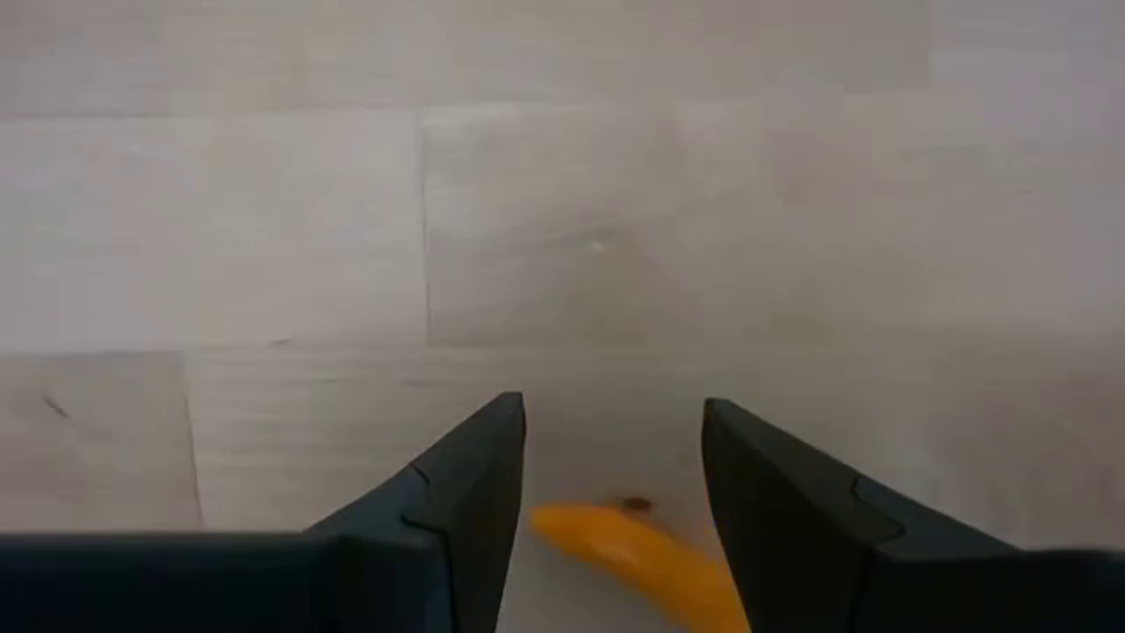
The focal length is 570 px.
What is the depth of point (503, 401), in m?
0.101
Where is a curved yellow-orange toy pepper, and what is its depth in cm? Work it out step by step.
Pixel: (600, 535)
Edges: (633, 584), (663, 535)
Apparent span = √((663 - 633)² + (584 - 535)²) = 57 px
Actual span ≈ 1.1 cm
Depth = focal length × actual span / apparent span = 570 × 1.1 / 57 = 11.0 cm
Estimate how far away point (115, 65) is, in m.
0.110
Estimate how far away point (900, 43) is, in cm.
10.7
